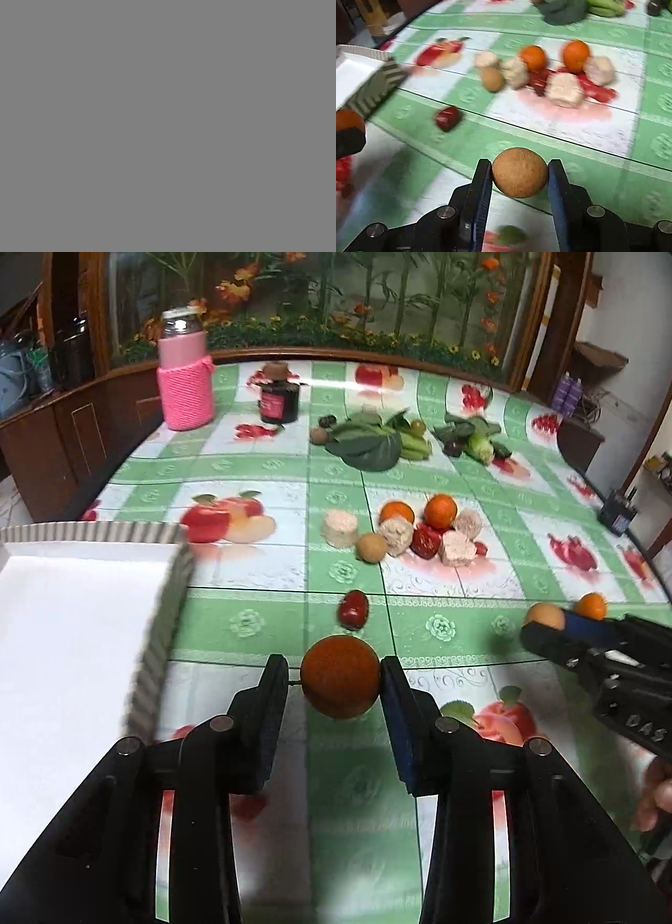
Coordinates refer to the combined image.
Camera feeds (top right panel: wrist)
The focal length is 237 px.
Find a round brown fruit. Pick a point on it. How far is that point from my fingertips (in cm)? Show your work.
Where the fingertips would meet: at (517, 172), depth ≈ 12.9 cm
Round brown fruit: at (520, 177), depth ≈ 10.4 cm
Ahead = object depth - fingertip depth = 10.4 - 12.9 = -2.5 cm
Right of the fingertips ≈ 0.1 cm
Down from the fingertips ≈ -0.5 cm
Straight-line distance = √(ahead² + right² + down²) = √((-2.5)² + 0.1² + (-0.5)²) = 2.6 cm
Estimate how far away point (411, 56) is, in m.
0.344
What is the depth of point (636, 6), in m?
0.321
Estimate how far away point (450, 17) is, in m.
0.418
